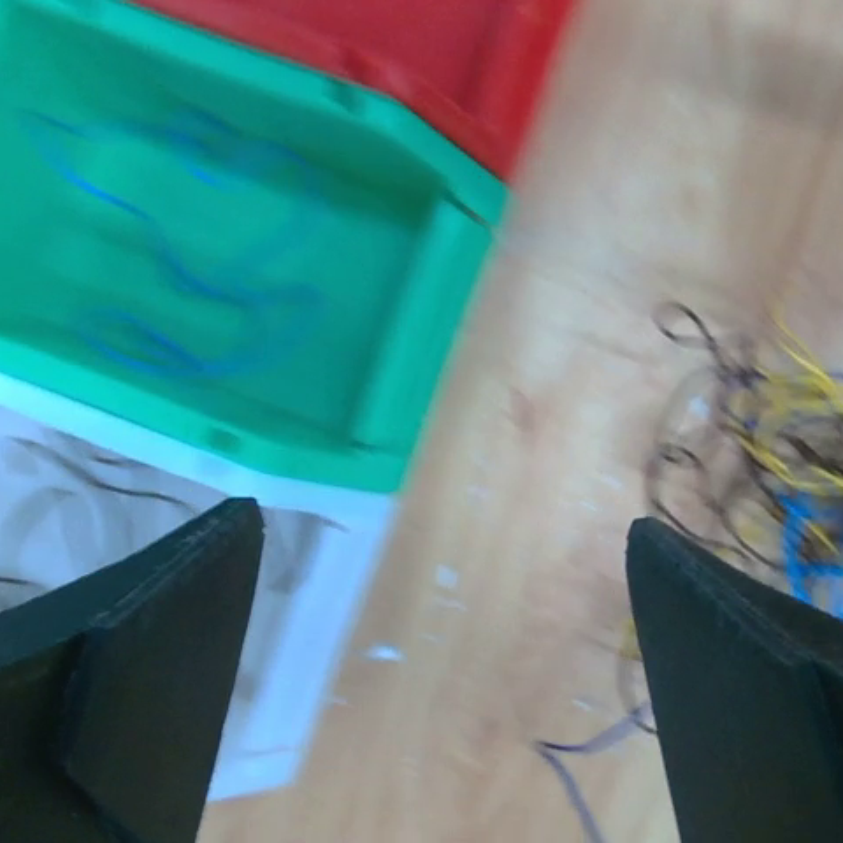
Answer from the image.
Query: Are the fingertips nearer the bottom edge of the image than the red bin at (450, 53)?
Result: yes
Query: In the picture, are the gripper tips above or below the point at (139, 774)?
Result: above
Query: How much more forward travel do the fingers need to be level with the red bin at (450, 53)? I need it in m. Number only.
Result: 0.221
